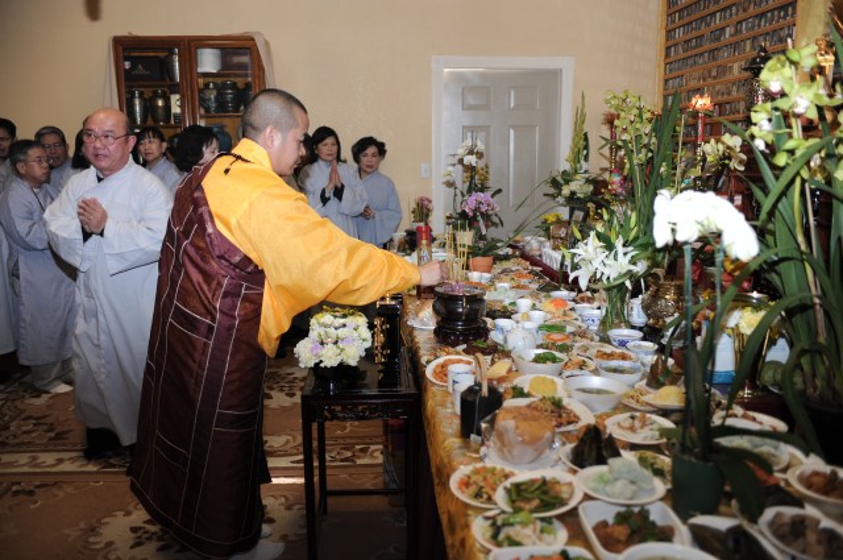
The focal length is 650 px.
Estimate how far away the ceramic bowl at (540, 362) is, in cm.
196.4
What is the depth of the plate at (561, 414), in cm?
158.8
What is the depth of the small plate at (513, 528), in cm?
108.9
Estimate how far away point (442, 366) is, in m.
1.97
